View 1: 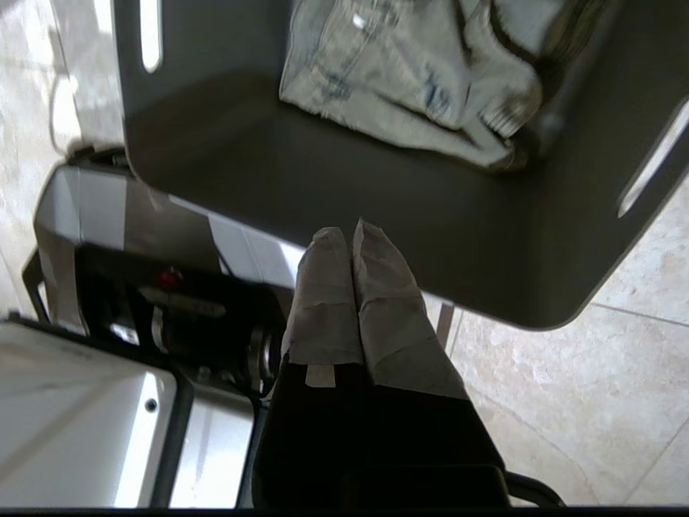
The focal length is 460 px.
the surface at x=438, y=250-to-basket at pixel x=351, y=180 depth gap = 6.9 centimetres
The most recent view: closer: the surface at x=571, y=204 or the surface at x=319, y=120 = the surface at x=571, y=204
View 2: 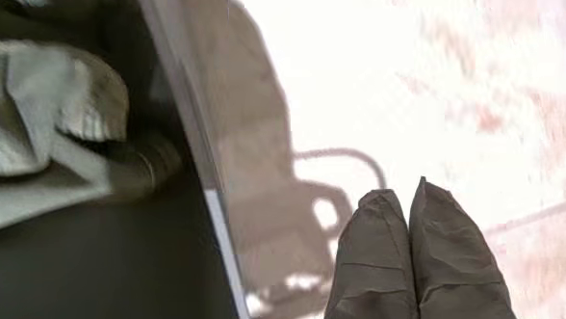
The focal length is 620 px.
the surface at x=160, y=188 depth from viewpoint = 43.2 centimetres
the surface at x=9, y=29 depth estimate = 37.8 centimetres
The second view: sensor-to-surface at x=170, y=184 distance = 43.6 centimetres
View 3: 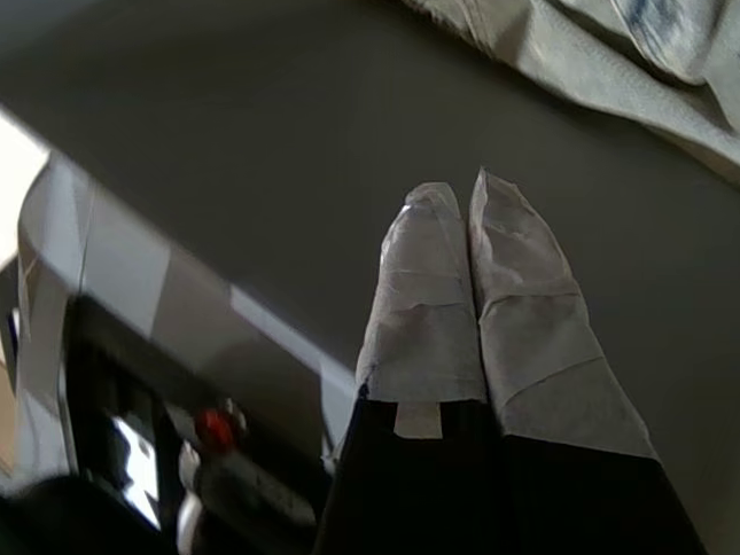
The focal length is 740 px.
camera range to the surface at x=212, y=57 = 38.2 centimetres
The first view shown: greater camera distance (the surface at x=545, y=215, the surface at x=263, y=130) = the surface at x=263, y=130
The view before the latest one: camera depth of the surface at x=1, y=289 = 37.7 centimetres
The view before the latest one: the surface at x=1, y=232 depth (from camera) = 42.3 centimetres
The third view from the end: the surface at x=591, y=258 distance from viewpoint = 33.7 centimetres
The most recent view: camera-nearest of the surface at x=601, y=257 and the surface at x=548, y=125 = the surface at x=601, y=257
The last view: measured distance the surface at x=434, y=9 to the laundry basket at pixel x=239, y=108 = 17.6 centimetres
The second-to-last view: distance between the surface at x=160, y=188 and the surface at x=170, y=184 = 0.8 centimetres
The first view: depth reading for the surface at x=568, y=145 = 47.9 centimetres
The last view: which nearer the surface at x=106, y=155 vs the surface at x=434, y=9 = the surface at x=106, y=155
